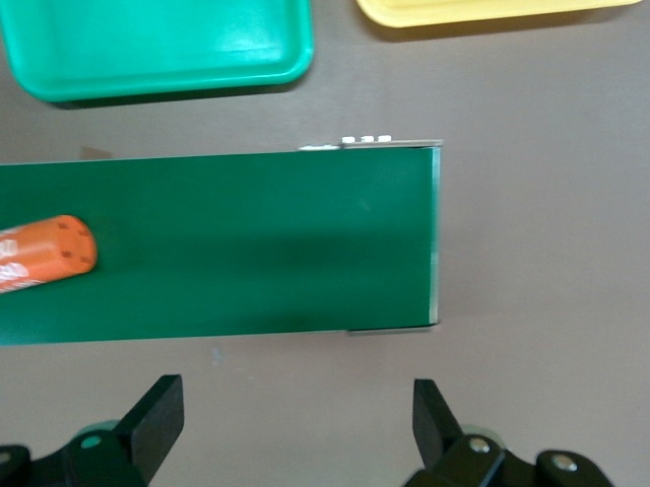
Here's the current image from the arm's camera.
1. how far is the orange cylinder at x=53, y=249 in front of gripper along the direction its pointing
Roughly 12.1 centimeters.
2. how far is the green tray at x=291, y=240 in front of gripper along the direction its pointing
Roughly 15.9 centimeters.
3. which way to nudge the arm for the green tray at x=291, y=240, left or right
Looks like left.
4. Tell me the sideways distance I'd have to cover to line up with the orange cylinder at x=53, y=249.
Estimate: 18.4 centimeters left.
